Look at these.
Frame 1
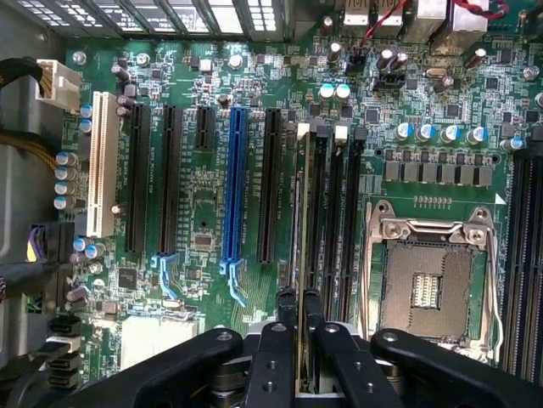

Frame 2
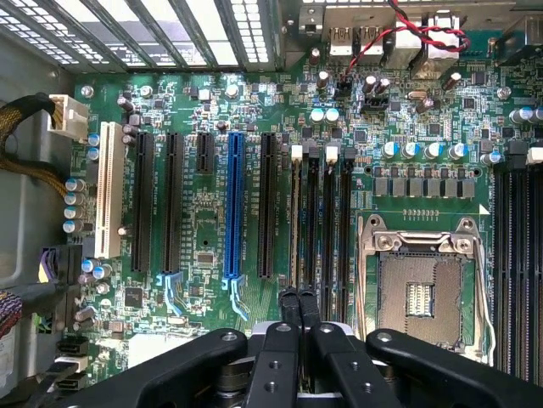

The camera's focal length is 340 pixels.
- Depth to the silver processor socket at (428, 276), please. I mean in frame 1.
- 19.4 cm
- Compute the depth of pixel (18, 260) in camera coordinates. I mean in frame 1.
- 19.2 cm
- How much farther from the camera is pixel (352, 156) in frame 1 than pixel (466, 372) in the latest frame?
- 10.9 cm
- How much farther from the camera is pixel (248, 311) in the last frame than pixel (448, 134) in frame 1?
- 2.8 cm
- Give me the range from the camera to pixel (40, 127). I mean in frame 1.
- 20.3 cm
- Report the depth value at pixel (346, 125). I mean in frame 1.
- 19.1 cm
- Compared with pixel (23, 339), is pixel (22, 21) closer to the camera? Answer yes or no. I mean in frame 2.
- Yes
